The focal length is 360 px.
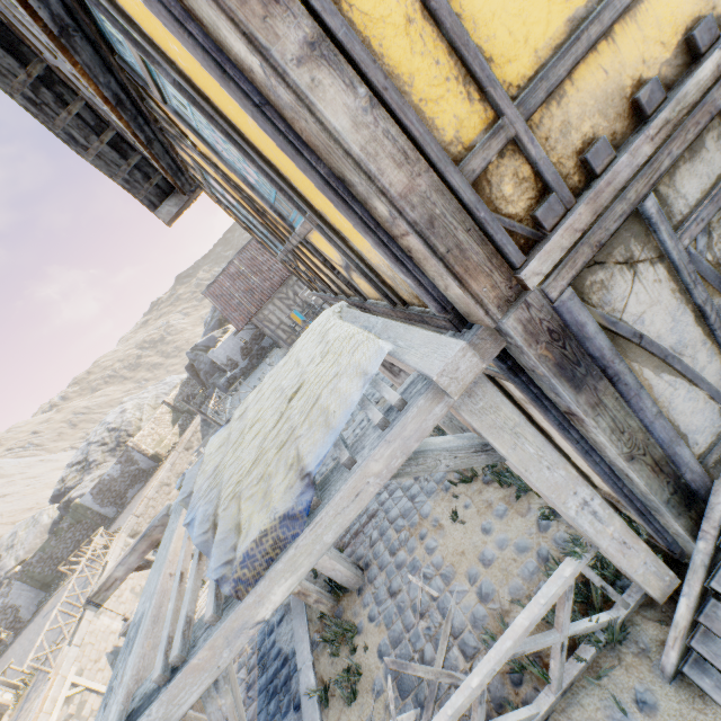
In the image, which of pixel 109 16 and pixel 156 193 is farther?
pixel 156 193

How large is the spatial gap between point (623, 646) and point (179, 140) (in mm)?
6233

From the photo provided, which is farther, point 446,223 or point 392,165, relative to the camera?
point 446,223

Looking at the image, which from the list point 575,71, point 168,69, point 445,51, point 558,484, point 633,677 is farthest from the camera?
point 633,677

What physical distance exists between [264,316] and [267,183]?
19367mm

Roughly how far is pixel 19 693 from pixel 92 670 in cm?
416

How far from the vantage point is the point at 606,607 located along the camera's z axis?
3193 mm

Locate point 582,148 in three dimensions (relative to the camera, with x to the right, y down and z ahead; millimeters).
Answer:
(1107, -1056, 1793)

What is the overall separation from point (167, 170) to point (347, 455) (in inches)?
210

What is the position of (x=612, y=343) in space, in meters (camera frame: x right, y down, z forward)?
(1.44, -0.10, 2.06)

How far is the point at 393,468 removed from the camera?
199cm

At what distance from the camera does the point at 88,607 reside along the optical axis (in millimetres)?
4438

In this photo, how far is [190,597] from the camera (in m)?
2.27

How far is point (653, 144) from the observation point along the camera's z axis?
6.01 ft

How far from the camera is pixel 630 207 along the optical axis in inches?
72.6

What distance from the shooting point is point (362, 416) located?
9102mm

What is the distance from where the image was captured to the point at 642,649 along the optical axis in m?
2.86

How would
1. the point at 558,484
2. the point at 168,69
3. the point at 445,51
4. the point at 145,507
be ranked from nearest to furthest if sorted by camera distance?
the point at 445,51, the point at 168,69, the point at 558,484, the point at 145,507

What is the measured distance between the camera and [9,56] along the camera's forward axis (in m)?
4.24

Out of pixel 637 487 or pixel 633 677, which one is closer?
pixel 637 487

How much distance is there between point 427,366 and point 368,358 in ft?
1.91

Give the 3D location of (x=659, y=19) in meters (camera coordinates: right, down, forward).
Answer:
(1.46, -1.67, 1.76)

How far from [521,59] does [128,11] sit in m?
1.94
